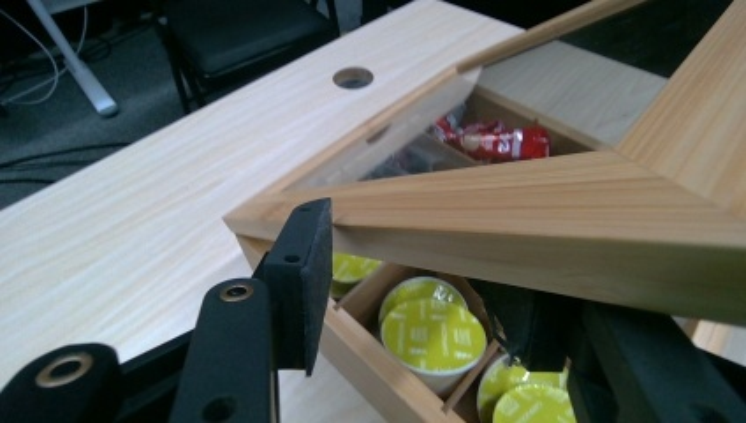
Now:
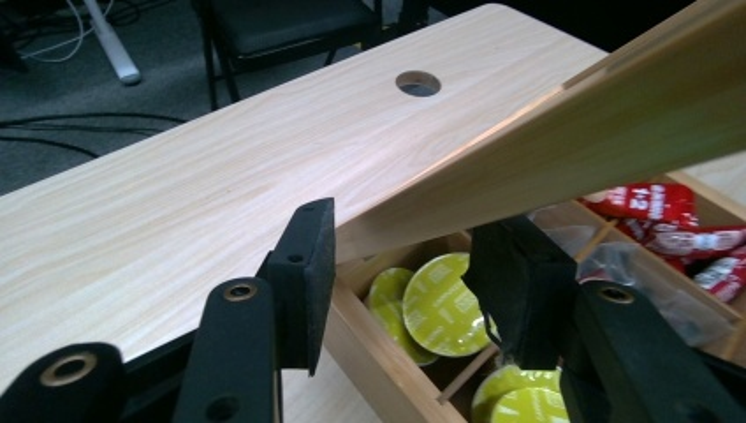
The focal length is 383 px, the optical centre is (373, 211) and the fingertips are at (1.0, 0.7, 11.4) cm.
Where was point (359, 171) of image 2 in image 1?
[301, 159]
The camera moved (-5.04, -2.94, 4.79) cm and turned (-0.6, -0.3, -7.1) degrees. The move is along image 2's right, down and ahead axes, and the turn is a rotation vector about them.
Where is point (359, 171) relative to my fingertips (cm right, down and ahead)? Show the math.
In image 1: (301, 159)
Lens distortion: small
With the camera's turn undone = (301, 159) rotated by (0.6, 0.3, 7.1) degrees = (310, 147)
Disparity in x = 310 - 359 = -49 px
Pixels from centre = 310 - 373 = -63 px
Depth = (focal length · move right - pixels from centre · move ahead) / disparity = (383 · (-5.04) - (-63) · 4.79) / (-49) = (-1930.32 - (-301.77)) / (-49) = -1628.55 / (-49) = 33.2 cm
Right of the camera = (x - centre x) · depth / focal length = (359 - 373) · 33.2 / 383 = -1.2 cm
Down from the camera = (y - centre y) · depth / focal length = (171 - 211) · 33.2 / 383 = -3.5 cm
From the fingertips = (right, down, depth) - fingertips = (-1.2, -3.5, 33.2) - (1.0, 0.7, 11.4) = (-2.2, -4.2, 21.8) cm
Would closing now pinch that exact spot? no
